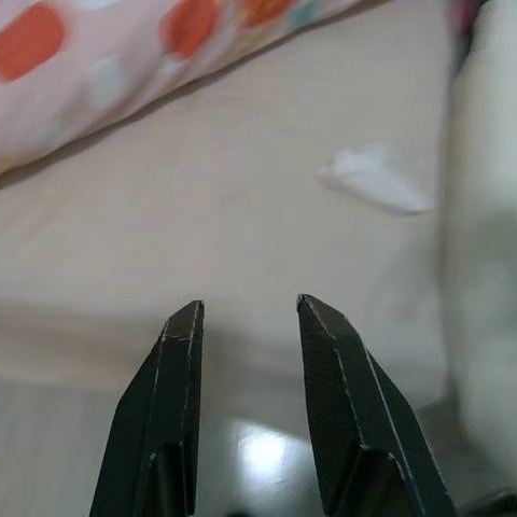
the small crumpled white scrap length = 84 mm
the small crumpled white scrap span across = 45 mm
